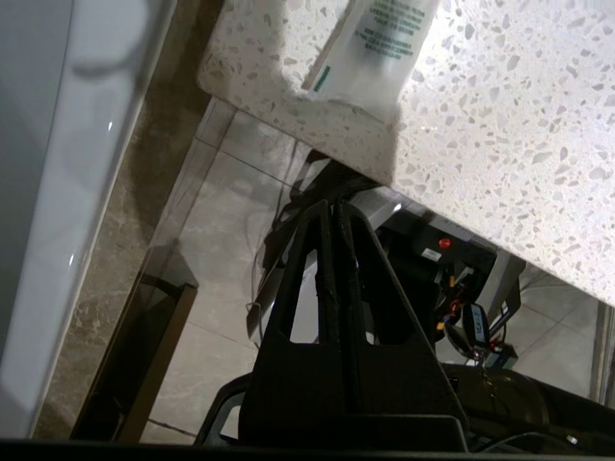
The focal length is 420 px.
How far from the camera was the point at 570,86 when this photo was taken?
0.539 ft

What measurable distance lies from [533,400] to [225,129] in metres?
0.884

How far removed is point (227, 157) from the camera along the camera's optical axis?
1.094 m

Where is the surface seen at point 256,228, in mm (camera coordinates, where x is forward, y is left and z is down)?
(1201, 148, -5)

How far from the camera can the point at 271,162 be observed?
1104 mm

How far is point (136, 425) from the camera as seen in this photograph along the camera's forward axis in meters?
0.894

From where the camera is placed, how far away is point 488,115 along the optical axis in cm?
17.1

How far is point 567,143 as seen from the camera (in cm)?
17.6

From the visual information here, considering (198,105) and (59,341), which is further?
(59,341)

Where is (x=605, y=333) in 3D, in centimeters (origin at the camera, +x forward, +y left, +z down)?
(134.1, -95.6, 33.3)

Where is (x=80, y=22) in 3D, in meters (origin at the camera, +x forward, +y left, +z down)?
(0.364, 0.202, -0.185)

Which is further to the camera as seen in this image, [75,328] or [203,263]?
[203,263]

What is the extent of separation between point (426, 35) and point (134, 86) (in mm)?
335

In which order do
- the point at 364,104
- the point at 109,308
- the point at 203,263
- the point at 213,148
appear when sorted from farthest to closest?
the point at 203,263, the point at 213,148, the point at 109,308, the point at 364,104

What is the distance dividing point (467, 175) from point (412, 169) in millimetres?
25

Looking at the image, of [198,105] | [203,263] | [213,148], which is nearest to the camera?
[198,105]

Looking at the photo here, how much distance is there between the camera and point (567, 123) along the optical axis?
0.172 m

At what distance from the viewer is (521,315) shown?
130.9 cm

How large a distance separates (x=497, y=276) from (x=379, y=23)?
93.5 centimetres

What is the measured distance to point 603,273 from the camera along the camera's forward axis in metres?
0.208

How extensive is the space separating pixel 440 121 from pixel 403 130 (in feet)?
0.049

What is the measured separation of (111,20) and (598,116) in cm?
37.8

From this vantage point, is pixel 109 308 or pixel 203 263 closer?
pixel 109 308
